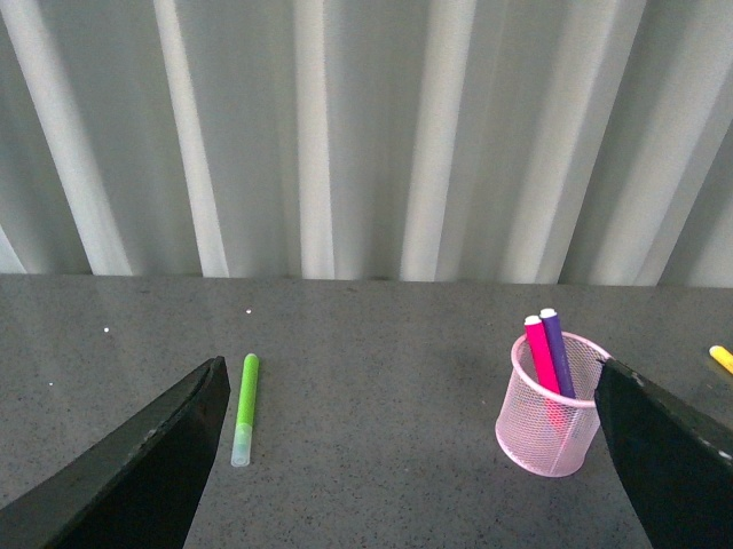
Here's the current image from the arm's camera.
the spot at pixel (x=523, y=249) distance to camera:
674 mm
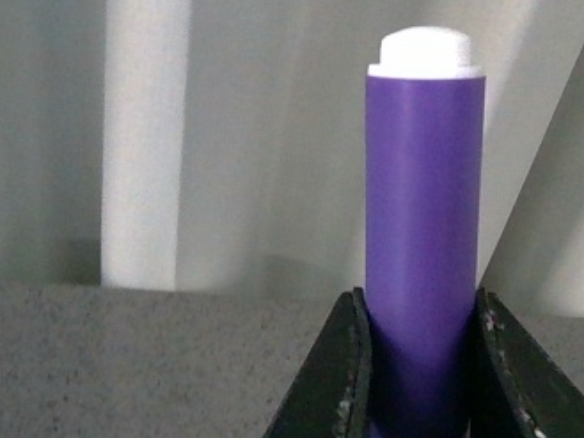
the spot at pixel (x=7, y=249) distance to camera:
430 mm
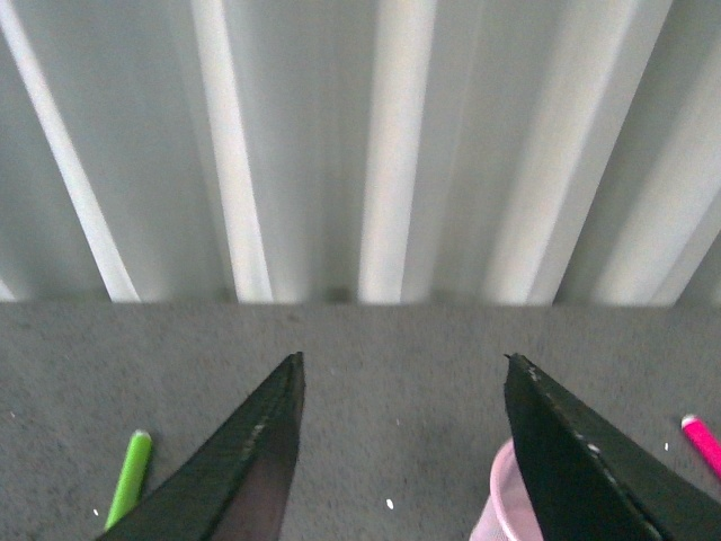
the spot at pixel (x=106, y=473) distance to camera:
345 mm
